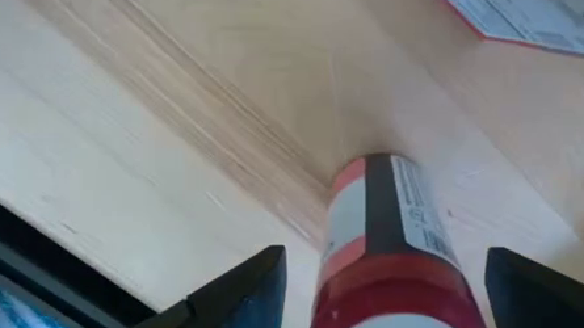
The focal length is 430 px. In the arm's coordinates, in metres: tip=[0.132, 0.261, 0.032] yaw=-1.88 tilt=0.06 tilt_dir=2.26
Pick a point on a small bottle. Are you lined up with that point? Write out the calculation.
Small bottle: at (387, 286)
Spot straight below the gripper: (385, 195)
Offset right in the image ≈ -0.004 m
Offset up in the image ≈ 0.016 m (measured parallel to the ground, though from here the point appears below the landing spot)
Image right, in the arm's axes = (cos(yaw), sin(yaw)) = (cos(-1.88), sin(-1.88)) = (-0.304, -0.953)
Image up, in the arm's axes = (-sin(yaw), cos(yaw)) = (0.953, -0.304)
Move = offset right * image right + offset up * image up = -0.004 * (-0.304, -0.953) + 0.016 * (0.953, -0.304) = (0.016, -0.001) m
Target = tip + move = (0.132, 0.261) + (0.016, -0.001) = (0.148, 0.260) m
Length of the move = sqrt(0.016^2 + (-0.001)^2) = 0.016 m
Lined up (within 0.02 m)? 0.016 < 0.02, so yes
